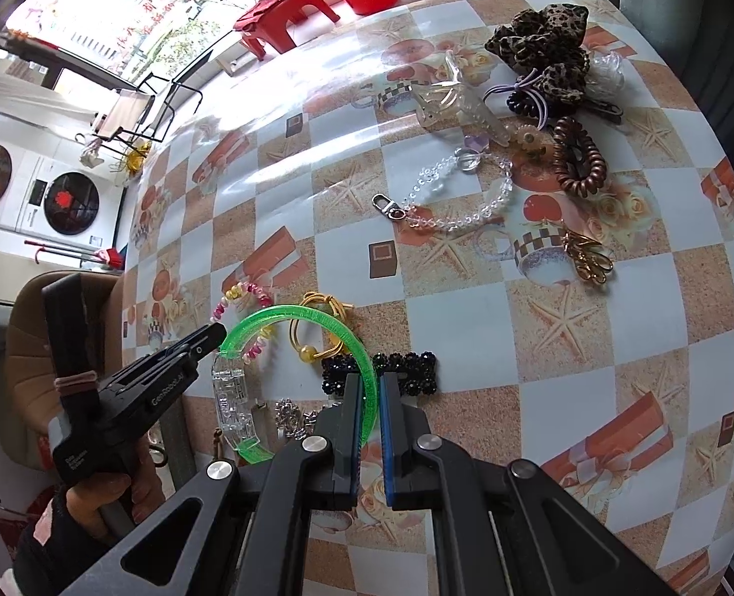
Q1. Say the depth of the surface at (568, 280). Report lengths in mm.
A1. About 162 millimeters.

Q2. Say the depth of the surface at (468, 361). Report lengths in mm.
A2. About 181 millimeters.

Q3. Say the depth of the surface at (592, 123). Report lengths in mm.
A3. About 159 millimeters.

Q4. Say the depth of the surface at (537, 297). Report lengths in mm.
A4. About 169 millimeters.

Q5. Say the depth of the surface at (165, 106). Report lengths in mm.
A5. About 1334 millimeters.

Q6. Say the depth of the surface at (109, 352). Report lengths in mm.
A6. About 649 millimeters.

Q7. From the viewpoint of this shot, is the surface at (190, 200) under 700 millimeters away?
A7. Yes.

